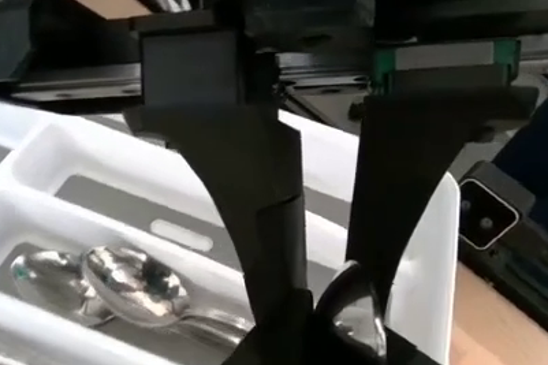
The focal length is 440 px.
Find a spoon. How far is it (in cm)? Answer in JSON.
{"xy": [138, 286], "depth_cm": 23.3}
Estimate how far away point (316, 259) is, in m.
0.299
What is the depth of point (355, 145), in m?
0.300
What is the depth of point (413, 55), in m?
0.091
